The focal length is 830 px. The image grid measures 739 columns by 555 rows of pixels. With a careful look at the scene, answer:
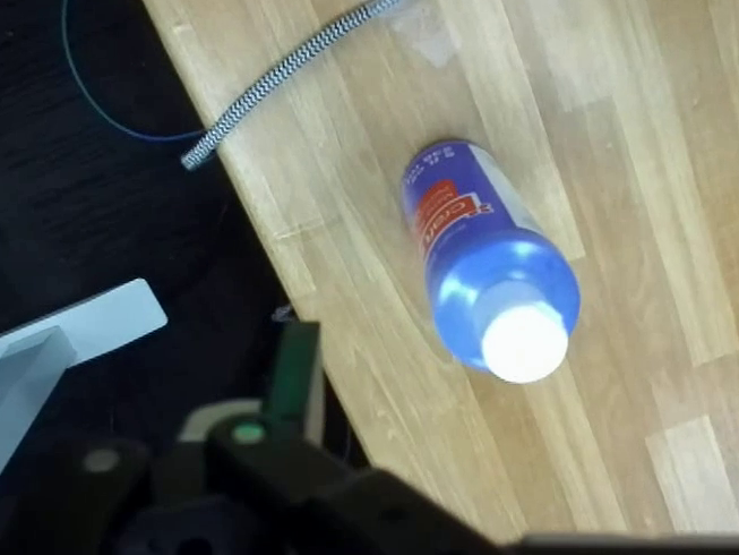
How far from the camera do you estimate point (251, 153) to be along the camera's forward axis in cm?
39.5

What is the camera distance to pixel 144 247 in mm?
1180

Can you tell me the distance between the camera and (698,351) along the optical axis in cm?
44.5

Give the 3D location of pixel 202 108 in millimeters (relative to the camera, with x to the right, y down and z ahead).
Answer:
(-78, -79, 387)

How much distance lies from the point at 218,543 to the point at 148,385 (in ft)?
3.923

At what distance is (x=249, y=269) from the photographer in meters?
1.203

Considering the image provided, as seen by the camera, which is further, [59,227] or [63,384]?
[63,384]

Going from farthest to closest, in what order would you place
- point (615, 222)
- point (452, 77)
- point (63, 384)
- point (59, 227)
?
point (63, 384)
point (59, 227)
point (615, 222)
point (452, 77)

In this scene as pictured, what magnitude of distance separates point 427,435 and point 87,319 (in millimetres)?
843

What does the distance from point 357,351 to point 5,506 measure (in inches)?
43.96

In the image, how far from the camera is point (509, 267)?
266 mm

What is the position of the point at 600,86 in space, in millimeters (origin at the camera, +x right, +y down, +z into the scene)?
(109, -90, 385)

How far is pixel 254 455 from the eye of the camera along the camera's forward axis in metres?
0.111

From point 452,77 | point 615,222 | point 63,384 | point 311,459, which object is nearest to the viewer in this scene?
point 311,459

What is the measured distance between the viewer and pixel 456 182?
33.0 cm

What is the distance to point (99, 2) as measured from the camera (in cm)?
104.5

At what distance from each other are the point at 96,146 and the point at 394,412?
80.3 centimetres

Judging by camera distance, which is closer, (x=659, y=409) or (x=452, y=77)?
(x=452, y=77)

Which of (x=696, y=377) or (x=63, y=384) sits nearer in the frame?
(x=696, y=377)

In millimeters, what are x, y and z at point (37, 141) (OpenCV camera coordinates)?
(-438, -181, 1112)

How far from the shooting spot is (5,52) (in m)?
1.064

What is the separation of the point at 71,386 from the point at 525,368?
112.7cm

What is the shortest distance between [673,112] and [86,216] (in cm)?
93.3
